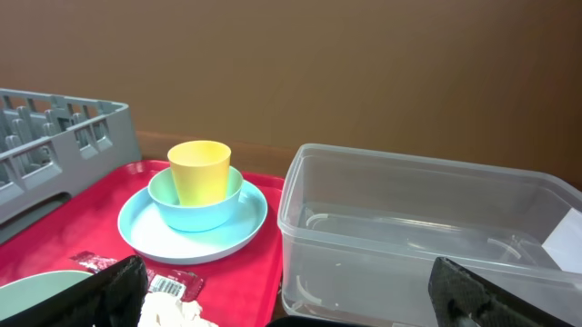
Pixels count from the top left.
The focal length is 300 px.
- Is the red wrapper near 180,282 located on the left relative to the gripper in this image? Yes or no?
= Yes.
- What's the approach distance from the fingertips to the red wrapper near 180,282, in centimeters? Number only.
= 14.5
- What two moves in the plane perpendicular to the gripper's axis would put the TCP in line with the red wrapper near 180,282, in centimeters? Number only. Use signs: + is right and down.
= (-10.9, 16.0)
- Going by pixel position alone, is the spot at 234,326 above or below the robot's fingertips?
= Below.
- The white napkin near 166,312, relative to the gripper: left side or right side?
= left
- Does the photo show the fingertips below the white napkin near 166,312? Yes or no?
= No.
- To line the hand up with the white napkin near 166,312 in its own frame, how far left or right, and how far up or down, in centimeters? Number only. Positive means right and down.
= (-9.6, 13.1)
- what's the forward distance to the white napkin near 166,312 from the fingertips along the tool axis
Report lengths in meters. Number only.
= 0.088
